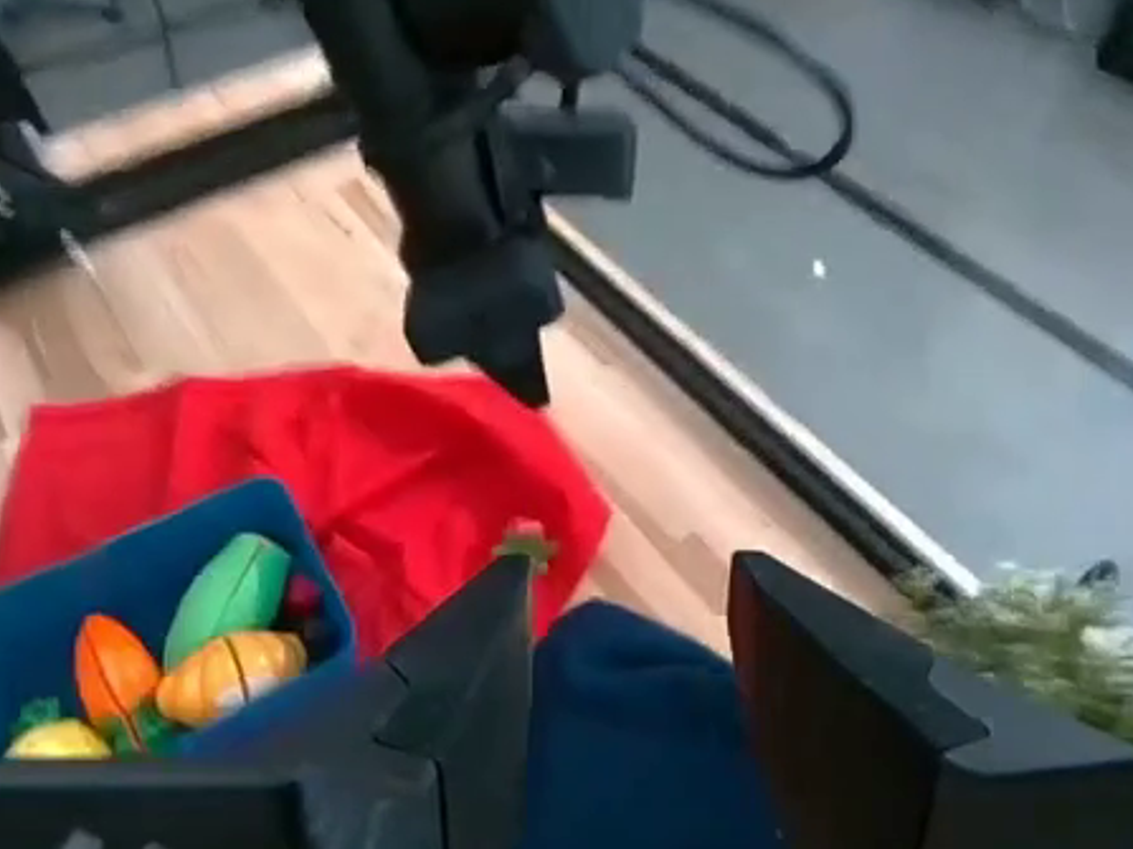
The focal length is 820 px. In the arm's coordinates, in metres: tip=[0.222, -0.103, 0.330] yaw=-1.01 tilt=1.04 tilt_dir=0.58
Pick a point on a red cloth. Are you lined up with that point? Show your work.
Red cloth: pixel (414, 459)
Spot straight below the gripper: below the image
Offset right in the image ≈ -0.122 m
Offset up in the image ≈ 0.279 m
Image right, in the arm's axes = (cos(yaw), sin(yaw)) = (cos(-1.01), sin(-1.01)) = (0.532, -0.847)
Image up, in the arm's axes = (-sin(yaw), cos(yaw)) = (0.847, 0.532)
Move = offset right × image right + offset up × image up = -0.122 × (0.532, -0.847) + 0.279 × (0.847, 0.532) = (0.171, 0.252) m
Target = tip + move = (0.222, -0.103) + (0.171, 0.252) = (0.393, 0.149) m
Length of the move = √(0.171² + 0.252²) = 0.305 m
Lined up (within 0.02 m)? 0.305 ≥ 0.02, so no
